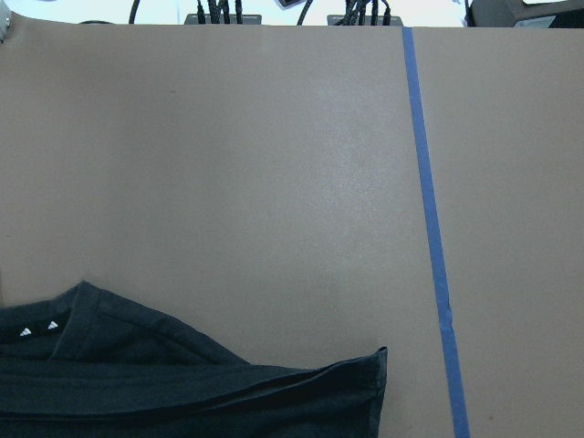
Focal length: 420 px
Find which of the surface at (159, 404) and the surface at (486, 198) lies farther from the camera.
The surface at (486, 198).

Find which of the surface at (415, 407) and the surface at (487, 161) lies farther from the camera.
The surface at (487, 161).

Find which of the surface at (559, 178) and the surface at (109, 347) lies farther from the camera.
The surface at (559, 178).

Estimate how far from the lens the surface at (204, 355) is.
28.8 cm.

